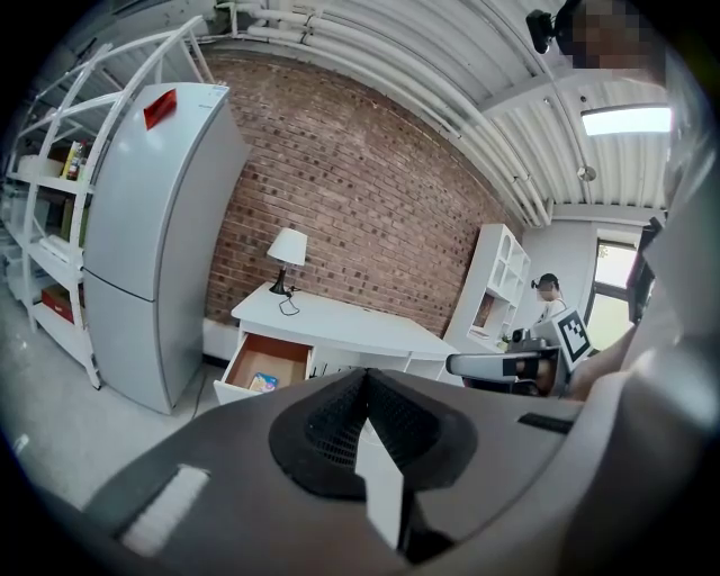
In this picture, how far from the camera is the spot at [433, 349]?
Around 89 cm.

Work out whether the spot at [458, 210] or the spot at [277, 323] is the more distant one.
The spot at [458, 210].

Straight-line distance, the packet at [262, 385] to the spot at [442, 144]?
My estimate is 230 cm.

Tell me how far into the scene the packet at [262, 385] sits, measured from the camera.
The packet at [262, 385] sits about 55 cm away.

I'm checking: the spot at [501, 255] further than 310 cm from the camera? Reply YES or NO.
NO

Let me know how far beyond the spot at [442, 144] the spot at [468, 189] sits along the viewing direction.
21 cm more distance.

